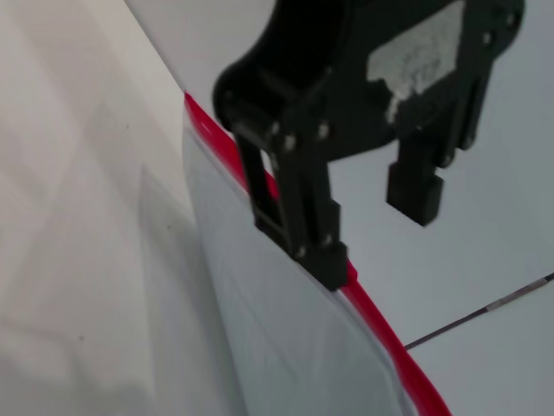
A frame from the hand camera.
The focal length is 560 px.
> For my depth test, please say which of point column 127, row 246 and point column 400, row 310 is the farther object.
Point column 400, row 310.
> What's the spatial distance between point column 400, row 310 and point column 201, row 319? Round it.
16 cm.
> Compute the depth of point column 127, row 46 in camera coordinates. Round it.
48 cm.
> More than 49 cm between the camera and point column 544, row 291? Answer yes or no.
No.
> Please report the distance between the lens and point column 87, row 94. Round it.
41 cm.
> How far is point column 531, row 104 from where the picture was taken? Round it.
36 cm.
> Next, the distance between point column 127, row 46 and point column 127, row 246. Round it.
21 cm.
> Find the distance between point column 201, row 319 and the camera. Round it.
37 cm.
